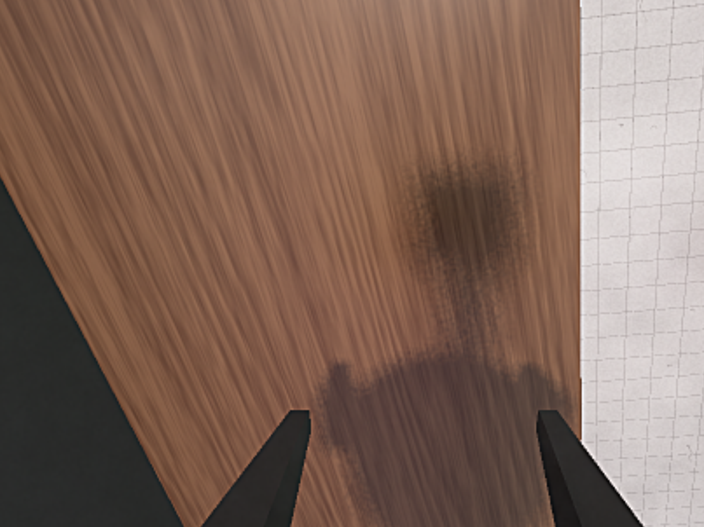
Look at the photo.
est. distance the surface at <530, 449> to the surface at <131, 332>: 0.169 metres
the surface at <509, 424> depth value: 0.206 metres
Euclidean the surface at <278, 257>–the surface at <212, 178>: 0.036 metres
the surface at <477, 328> observed depth: 0.188 metres
the surface at <212, 178> range from camera: 0.179 metres
the surface at <378, 426> depth value: 0.218 metres
the surface at <278, 257> depth estimate: 0.188 metres
